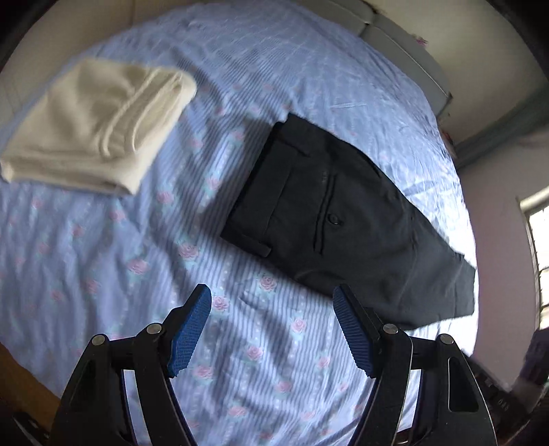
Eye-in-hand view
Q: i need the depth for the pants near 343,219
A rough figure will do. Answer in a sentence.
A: Looking through the camera, the pants near 343,219 is about 29 cm away.
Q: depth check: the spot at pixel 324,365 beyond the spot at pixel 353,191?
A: No
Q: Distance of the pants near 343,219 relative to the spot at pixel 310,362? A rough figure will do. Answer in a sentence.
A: The distance from the spot at pixel 310,362 to the pants near 343,219 is 21 cm.
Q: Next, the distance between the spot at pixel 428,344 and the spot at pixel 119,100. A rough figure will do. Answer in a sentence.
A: Going straight from the spot at pixel 428,344 to the spot at pixel 119,100 covers 36 cm.
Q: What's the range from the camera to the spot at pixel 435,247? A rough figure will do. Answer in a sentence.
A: The spot at pixel 435,247 appears at a camera distance of 41 cm.
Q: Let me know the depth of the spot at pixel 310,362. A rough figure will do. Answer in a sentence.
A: The distance between the lens and the spot at pixel 310,362 is 24 cm.
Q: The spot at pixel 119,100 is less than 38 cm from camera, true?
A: Yes
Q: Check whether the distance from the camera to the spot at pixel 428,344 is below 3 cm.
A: No
